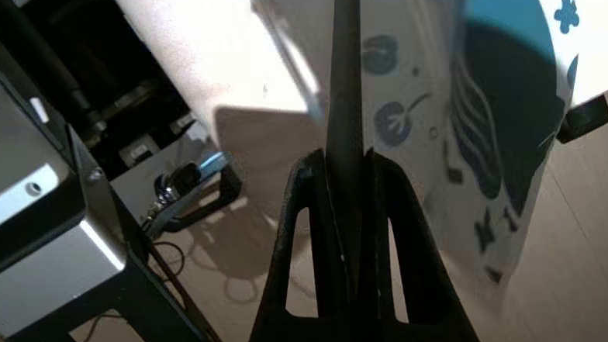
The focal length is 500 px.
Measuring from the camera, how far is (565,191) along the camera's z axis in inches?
39.99

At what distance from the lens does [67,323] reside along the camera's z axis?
0.429 metres

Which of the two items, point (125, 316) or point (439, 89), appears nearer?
point (439, 89)

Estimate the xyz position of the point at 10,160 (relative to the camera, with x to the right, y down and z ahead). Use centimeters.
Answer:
(-20.5, -0.8, 34.9)

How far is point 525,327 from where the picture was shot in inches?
45.28

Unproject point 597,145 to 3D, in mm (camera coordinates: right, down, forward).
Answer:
(575, -50, 979)

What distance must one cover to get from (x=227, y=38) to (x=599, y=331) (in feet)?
4.108

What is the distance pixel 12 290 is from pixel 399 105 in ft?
1.218

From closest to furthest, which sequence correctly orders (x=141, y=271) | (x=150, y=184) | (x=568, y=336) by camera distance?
(x=141, y=271) < (x=150, y=184) < (x=568, y=336)

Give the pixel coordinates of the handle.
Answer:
[345,58]

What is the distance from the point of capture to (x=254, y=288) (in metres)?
1.137

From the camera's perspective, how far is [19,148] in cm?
36.3

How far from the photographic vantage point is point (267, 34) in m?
0.197

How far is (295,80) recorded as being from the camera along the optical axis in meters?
0.204

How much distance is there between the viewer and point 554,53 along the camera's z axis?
18.9 centimetres

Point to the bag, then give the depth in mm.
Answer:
(495,105), 198 mm

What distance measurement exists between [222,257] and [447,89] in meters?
0.967

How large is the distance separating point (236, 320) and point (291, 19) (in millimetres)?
1071

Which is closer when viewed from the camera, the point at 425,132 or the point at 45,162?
the point at 425,132
